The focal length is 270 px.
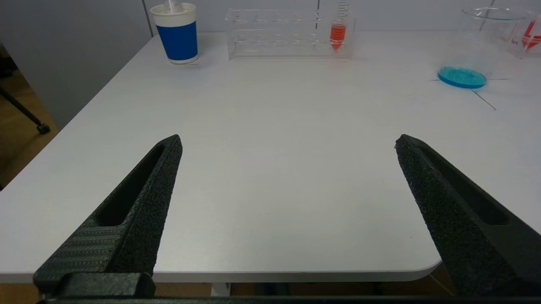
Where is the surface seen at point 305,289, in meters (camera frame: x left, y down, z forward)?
(-0.031, 0.116, 0.225)

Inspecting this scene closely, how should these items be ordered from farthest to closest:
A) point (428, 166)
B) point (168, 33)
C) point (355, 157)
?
point (168, 33) > point (355, 157) > point (428, 166)

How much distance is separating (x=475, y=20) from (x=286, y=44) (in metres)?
0.302

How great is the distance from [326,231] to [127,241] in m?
0.196

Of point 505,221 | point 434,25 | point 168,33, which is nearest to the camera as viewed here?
point 505,221

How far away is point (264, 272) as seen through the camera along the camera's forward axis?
0.213 metres

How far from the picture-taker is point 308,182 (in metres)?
0.285

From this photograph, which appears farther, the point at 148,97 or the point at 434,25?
the point at 434,25

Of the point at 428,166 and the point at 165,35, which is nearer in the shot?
the point at 428,166

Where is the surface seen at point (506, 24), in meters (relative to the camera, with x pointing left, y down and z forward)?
(-0.326, -0.171, 0.368)

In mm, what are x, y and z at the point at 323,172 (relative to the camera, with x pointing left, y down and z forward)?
(-60, 25, 294)

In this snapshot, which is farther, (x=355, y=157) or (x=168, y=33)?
(x=168, y=33)

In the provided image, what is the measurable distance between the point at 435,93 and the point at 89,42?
0.824m

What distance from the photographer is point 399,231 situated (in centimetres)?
23.8

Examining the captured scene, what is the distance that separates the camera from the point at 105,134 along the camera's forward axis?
357mm

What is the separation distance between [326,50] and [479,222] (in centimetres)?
51.7

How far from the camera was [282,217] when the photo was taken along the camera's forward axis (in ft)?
0.827

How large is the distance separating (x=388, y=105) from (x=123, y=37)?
0.677 m

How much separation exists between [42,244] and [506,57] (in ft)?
2.513

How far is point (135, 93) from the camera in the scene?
0.439 metres

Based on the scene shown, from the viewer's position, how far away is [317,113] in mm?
384

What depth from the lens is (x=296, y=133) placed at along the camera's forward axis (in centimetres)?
35.0

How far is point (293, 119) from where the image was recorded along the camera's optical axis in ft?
1.222
